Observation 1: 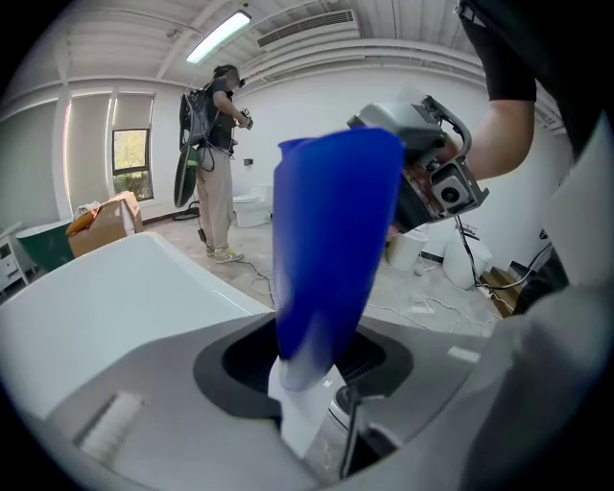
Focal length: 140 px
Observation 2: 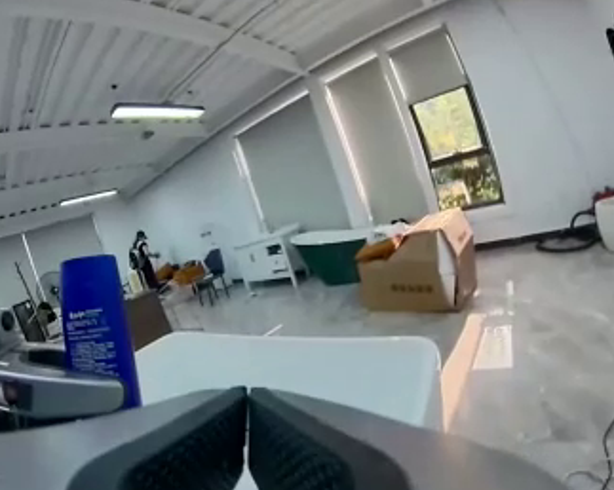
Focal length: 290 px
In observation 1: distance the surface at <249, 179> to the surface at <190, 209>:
1.44 metres
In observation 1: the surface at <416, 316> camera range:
0.83 metres
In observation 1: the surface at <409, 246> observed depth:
1.23 metres
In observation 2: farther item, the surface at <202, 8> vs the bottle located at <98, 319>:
The surface at <202, 8>
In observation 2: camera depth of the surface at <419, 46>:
3.01 metres
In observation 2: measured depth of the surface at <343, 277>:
3.43 metres
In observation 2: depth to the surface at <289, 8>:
2.31 metres
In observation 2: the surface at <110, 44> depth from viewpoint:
1.75 metres
